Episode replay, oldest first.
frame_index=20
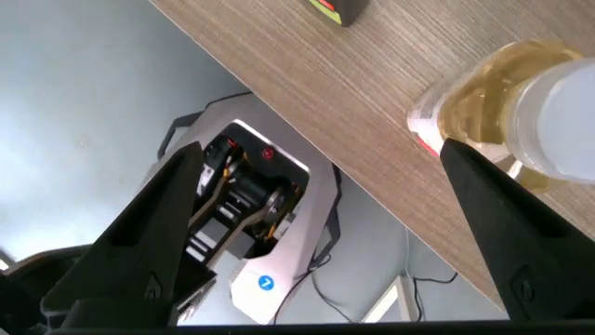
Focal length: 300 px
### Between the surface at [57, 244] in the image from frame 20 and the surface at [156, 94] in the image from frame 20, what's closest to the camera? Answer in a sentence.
Comparing the surface at [57, 244] in the image from frame 20 and the surface at [156, 94] in the image from frame 20, the smaller distance from the camera belongs to the surface at [156, 94] in the image from frame 20.

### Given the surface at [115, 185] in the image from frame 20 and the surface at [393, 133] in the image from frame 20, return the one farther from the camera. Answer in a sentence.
In terms of distance to the camera, between the surface at [115, 185] in the image from frame 20 and the surface at [393, 133] in the image from frame 20 the larger belongs to the surface at [115, 185] in the image from frame 20.

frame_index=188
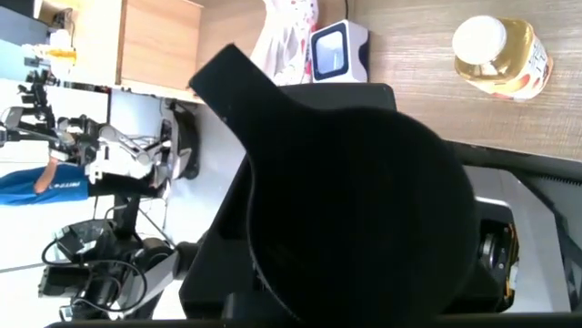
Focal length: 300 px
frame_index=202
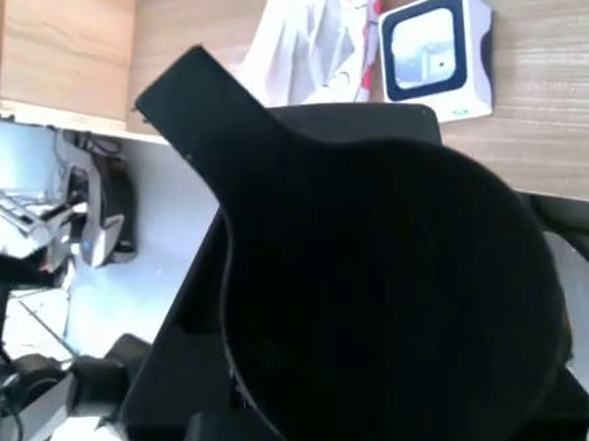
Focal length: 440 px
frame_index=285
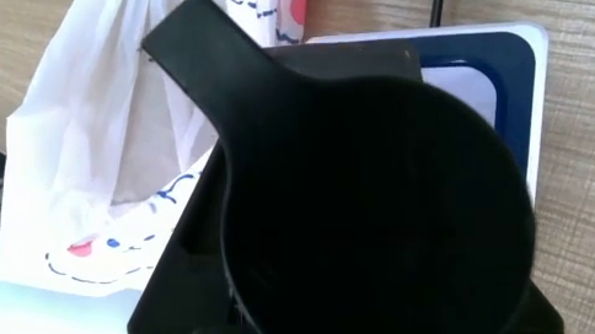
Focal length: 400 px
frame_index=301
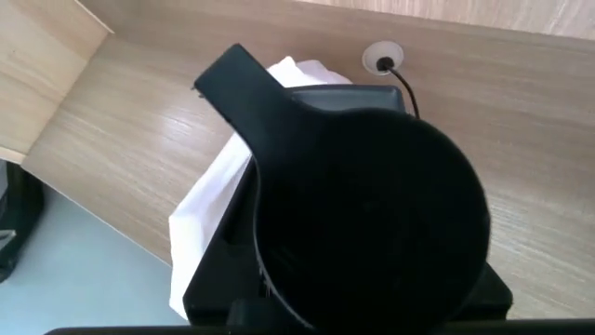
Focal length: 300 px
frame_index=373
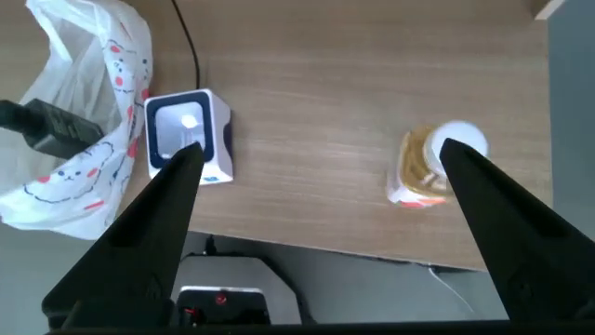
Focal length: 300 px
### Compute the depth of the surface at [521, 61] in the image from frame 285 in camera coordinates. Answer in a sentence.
The range from the camera to the surface at [521, 61] in the image from frame 285 is 5.7 inches.

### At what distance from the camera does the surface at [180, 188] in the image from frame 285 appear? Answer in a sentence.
Seen from the camera, the surface at [180, 188] in the image from frame 285 lies at a depth of 6.6 inches.

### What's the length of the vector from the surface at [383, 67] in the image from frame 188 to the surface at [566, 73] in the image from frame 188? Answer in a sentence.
The 3D distance between the surface at [383, 67] in the image from frame 188 and the surface at [566, 73] in the image from frame 188 comes to 9.0 inches.

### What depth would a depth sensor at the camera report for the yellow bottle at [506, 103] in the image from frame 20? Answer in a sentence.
Along the camera's viewing axis, the yellow bottle at [506, 103] in the image from frame 20 is 4.9 inches out.

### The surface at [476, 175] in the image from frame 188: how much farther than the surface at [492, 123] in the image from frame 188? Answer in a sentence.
From the camera, the surface at [476, 175] in the image from frame 188 is more distant than the surface at [492, 123] in the image from frame 188 by 19.6 inches.

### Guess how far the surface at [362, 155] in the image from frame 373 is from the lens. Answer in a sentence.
The camera depth at the surface at [362, 155] in the image from frame 373 is 16.4 inches.

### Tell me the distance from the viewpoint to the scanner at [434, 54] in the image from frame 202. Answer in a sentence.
Looking through the camera, the scanner at [434, 54] in the image from frame 202 is about 14.8 inches away.

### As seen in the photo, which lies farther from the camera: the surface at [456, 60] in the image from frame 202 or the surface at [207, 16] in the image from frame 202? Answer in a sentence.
Of the surface at [456, 60] in the image from frame 202 and the surface at [207, 16] in the image from frame 202, the one with the larger depth is the surface at [207, 16] in the image from frame 202.

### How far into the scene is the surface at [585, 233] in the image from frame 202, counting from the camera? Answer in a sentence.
The surface at [585, 233] in the image from frame 202 has a depth from the camera of 34.2 inches.

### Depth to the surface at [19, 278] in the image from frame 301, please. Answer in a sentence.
The surface at [19, 278] in the image from frame 301 lies at roughly 49.8 inches from the camera.

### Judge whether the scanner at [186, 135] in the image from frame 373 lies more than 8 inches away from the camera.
yes

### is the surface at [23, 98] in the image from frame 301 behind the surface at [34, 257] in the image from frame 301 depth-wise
no

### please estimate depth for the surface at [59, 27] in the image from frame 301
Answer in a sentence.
Seen from the camera, the surface at [59, 27] in the image from frame 301 lies at a depth of 21.6 inches.

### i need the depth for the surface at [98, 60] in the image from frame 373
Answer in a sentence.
The surface at [98, 60] in the image from frame 373 sits 18.6 inches from the camera.

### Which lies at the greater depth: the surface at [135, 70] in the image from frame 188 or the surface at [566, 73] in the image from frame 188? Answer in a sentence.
From the camera's viewpoint, the farther of the surface at [135, 70] in the image from frame 188 and the surface at [566, 73] in the image from frame 188 is the surface at [135, 70] in the image from frame 188.

